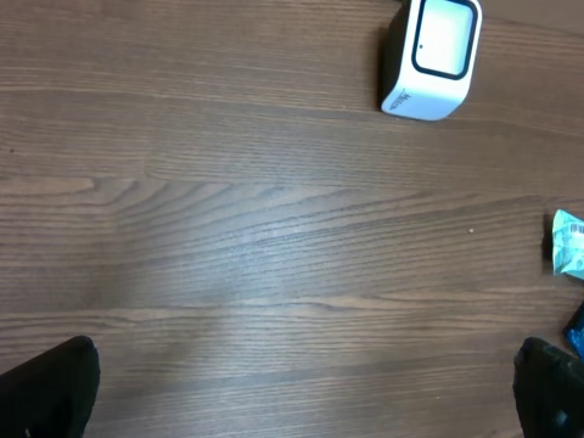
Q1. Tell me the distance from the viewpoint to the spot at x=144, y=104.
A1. about 16.0 inches

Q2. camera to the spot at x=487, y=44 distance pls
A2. about 21.2 inches

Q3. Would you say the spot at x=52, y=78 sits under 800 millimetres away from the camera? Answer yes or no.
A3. yes

